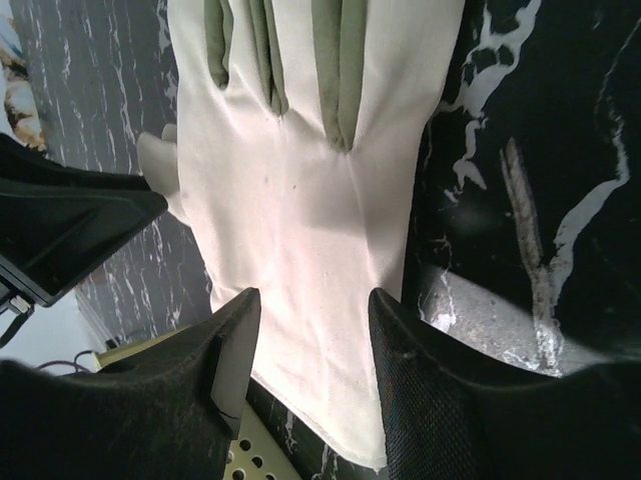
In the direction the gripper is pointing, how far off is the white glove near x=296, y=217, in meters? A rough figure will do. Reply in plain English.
The along-axis distance from the fingertips to the white glove near x=296, y=217 works out to 0.04m.
